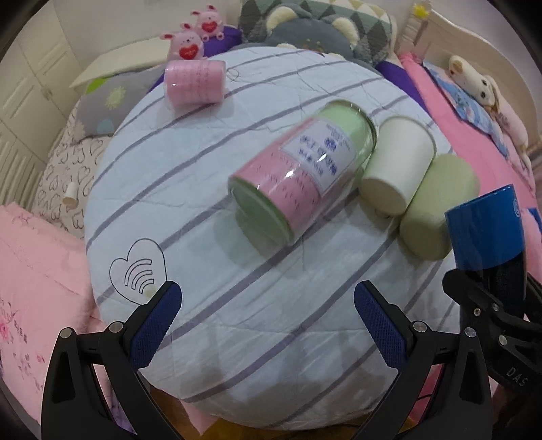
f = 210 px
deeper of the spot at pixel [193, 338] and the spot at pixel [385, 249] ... The spot at pixel [385, 249].
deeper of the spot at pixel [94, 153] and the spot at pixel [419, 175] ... The spot at pixel [94, 153].
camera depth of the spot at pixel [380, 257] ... 17.7 centimeters.
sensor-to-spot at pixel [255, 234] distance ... 17.7 centimeters.
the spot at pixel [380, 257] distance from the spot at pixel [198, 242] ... 16.8 centimeters.
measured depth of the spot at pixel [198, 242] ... 17.0 centimeters.
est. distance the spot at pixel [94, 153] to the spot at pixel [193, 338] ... 98.1 centimeters.
